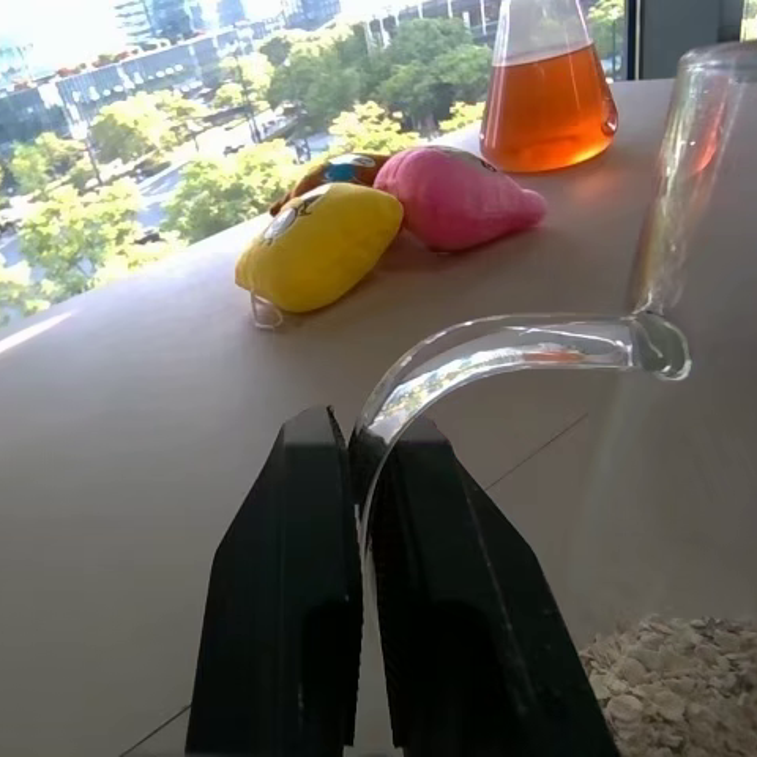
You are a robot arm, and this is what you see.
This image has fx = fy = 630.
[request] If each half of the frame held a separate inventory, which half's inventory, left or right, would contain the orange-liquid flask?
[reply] right
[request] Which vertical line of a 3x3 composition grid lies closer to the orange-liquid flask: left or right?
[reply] right
